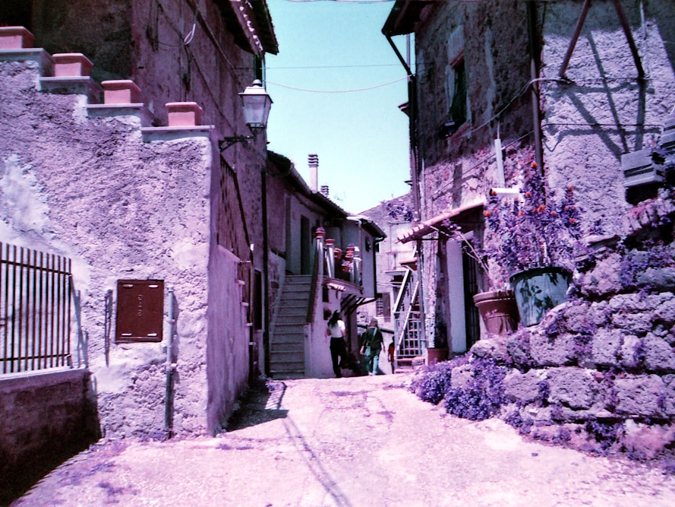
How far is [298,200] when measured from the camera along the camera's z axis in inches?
760

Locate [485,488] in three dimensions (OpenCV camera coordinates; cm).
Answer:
(114, 181, 480)

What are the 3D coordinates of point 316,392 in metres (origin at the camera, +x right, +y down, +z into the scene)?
(-0.28, 1.91, 8.57)

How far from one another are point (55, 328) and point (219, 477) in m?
2.39

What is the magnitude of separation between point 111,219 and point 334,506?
3595 mm

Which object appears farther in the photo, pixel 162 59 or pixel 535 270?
pixel 162 59

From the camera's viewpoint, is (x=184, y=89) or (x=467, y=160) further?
(x=467, y=160)

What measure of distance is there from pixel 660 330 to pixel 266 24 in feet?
40.8

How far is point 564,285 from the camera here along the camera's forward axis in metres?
6.75

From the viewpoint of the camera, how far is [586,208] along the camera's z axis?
28.9ft

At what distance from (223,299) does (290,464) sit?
2.23m

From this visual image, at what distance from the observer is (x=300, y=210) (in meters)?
19.7

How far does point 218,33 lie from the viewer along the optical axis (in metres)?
11.7

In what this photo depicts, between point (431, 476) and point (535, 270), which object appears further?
point (535, 270)

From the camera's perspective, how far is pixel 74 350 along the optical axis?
6.15 m

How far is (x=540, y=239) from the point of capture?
723cm

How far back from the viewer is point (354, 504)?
470cm

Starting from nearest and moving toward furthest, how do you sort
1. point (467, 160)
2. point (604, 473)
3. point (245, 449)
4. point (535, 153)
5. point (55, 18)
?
1. point (604, 473)
2. point (245, 449)
3. point (55, 18)
4. point (535, 153)
5. point (467, 160)

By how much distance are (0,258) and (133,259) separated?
1300 millimetres

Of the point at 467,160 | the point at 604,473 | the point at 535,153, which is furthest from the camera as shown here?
the point at 467,160

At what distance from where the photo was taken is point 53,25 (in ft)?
25.4

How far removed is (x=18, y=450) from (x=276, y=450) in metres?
2.21

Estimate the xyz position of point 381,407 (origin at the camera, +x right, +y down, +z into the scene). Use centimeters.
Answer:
(54, 187, 756)
